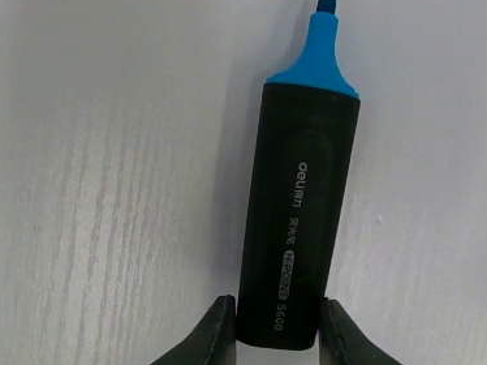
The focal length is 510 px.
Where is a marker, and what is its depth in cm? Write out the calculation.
Pixel: (309, 110)
Edge pixels: (254, 165), (345, 177)
Size in pixels = √((345 − 254)² + (177 − 165)²) = 92 px
Actual size ≈ 2.5 cm
Depth = focal length × actual size ÷ size in pixels = 510 × 2.5 ÷ 92 = 13.9 cm
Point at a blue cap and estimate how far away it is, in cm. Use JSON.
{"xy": [315, 68], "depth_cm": 13.5}
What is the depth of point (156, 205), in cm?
15.4
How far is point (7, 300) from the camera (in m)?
0.153
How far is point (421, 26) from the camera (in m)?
0.155
